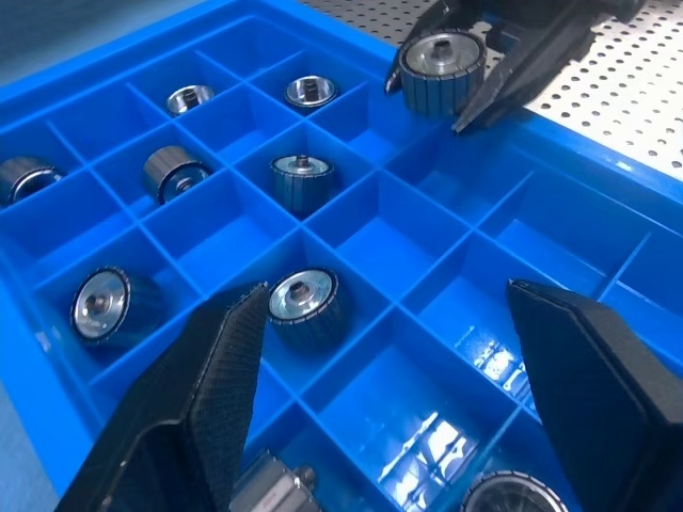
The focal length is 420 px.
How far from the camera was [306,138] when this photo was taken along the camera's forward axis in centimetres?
23.9

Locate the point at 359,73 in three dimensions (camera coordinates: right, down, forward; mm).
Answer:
(9, -113, 253)

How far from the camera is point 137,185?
0.787 ft

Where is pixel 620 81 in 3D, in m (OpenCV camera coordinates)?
(0.207, -0.134, 0.312)

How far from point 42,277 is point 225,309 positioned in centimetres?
18.1

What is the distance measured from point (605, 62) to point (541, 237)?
0.21 m

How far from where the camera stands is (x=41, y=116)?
0.23m

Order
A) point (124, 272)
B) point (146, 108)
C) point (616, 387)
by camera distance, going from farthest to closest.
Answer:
1. point (146, 108)
2. point (124, 272)
3. point (616, 387)

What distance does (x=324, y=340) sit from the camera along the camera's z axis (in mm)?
179

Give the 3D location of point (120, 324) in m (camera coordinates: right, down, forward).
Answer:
(-0.094, 0.027, 0.175)

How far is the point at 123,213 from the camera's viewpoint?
24.0cm

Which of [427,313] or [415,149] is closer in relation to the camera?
[427,313]

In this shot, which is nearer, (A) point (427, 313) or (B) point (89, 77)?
(A) point (427, 313)

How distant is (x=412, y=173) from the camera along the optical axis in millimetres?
234

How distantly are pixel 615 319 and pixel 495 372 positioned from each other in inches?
4.44

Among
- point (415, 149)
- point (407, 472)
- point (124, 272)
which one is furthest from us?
point (415, 149)

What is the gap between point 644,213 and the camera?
6.97 inches

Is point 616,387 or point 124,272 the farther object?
point 124,272

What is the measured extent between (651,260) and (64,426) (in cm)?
23.0

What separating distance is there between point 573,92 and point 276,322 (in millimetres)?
282

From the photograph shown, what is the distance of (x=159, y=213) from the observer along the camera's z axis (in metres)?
0.20

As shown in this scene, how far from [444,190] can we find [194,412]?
0.673ft

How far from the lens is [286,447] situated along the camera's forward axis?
0.528ft
